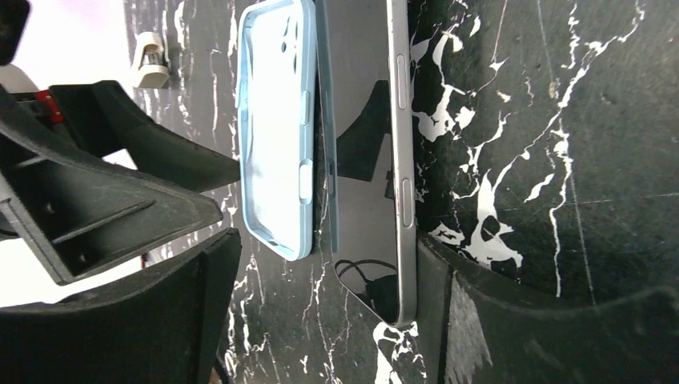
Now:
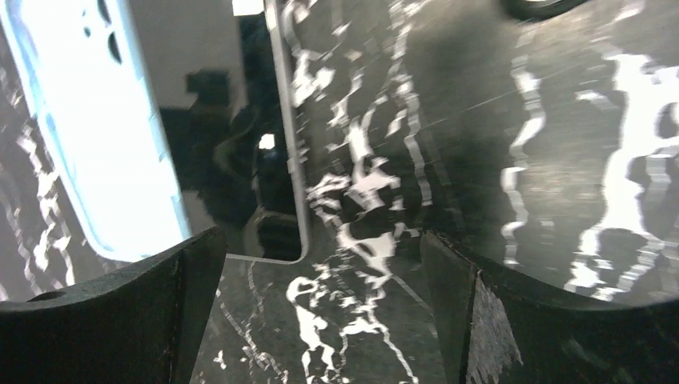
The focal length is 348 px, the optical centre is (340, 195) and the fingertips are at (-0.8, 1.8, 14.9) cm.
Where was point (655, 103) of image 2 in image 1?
out of view
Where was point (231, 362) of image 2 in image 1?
[311, 371]
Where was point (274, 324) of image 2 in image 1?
[354, 356]
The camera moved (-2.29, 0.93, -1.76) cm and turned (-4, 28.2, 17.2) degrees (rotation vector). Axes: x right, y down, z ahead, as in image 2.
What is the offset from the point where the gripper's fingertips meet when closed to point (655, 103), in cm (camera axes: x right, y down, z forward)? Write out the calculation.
Match in image 1: out of view, so can't triangulate
Estimated depth: about 11.5 cm
Right of the camera = (x - centre x) * depth / focal length = (655 - 340) * 11.5 / 348 = 10.4 cm
Down from the camera = (y - centre y) * depth / focal length = (103 - 195) * 11.5 / 348 = -3.0 cm
Offset = (right, down, depth) - fingertips = (10.4, -3.0, 11.5) - (-0.8, 1.8, 14.9) = (11.2, -4.8, -3.4) cm
Would closing now pinch that exact spot? no
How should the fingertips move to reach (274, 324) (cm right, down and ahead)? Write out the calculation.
Match in image 1: (354, 356)
Lens distortion: small
With the camera's turn undone = (354, 356) rotated by (4, -28.2, -17.2) degrees = (225, 352)
Shift in x = 225 - 274 = -49 px
Pixels from centre = 225 - 340 = -115 px
Depth = (focal length * move right - pixels from centre * move ahead) / shift = (348 * (-2.29) - (-115) * (-1.76)) / (-49) = (-796.92 - 202.4) / (-49) = -999.32 / (-49) = 20.4 cm
Right of the camera = (x - centre x) * depth / focal length = (274 - 340) * 20.4 / 348 = -3.9 cm
Down from the camera = (y - centre y) * depth / focal length = (324 - 195) * 20.4 / 348 = 7.6 cm
Offset = (right, down, depth) - fingertips = (-3.9, 7.6, 20.4) - (-0.8, 1.8, 14.9) = (-3.1, 5.8, 5.5) cm
Would closing now pinch that exact spot? no
